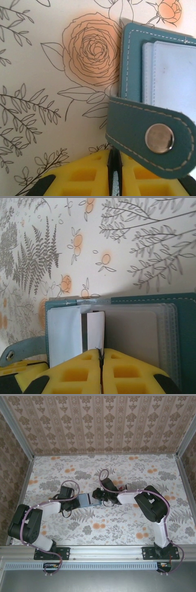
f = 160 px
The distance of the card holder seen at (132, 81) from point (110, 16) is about 4 cm.
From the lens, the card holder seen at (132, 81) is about 9 cm away.
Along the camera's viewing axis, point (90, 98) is 9 cm out.
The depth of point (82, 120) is 9 cm.
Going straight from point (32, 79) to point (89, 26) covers 4 cm.
